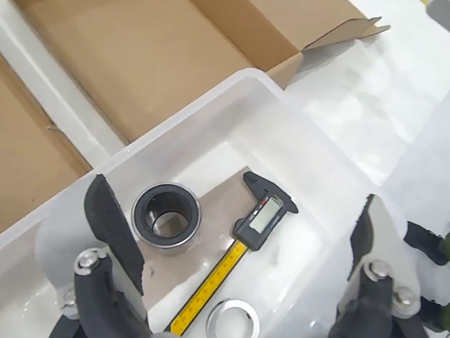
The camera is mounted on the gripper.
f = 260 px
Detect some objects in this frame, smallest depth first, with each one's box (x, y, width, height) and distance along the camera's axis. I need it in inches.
silver metal ring: [130, 182, 72, 72]; 8.3 in
yellow black digital caliper: [165, 171, 134, 165]; 10.4 in

